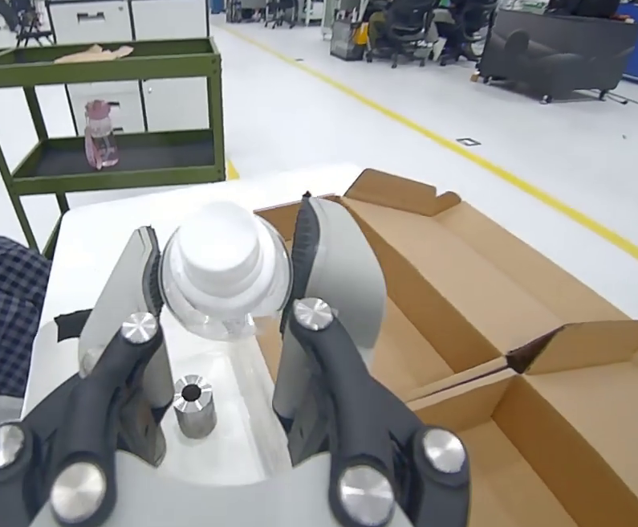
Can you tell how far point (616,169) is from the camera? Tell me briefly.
Looking through the camera, point (616,169) is about 231 centimeters away.

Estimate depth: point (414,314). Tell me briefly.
From where the picture was taken, point (414,314) is about 49 centimeters away.

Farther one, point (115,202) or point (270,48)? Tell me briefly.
In this photo, of point (115,202) and point (270,48), the more distant one is point (270,48).

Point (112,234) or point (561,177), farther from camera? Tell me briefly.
Of point (112,234) and point (561,177), the one farther from the camera is point (561,177).

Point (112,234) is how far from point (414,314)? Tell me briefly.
From point (414,314) to point (112,234) it is 47 centimeters.

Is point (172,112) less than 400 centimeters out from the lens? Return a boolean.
True

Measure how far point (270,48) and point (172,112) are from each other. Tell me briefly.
Point (270,48) and point (172,112) are 303 centimeters apart.

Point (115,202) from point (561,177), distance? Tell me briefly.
The straight-line distance between point (115,202) and point (561,177) is 227 centimeters.

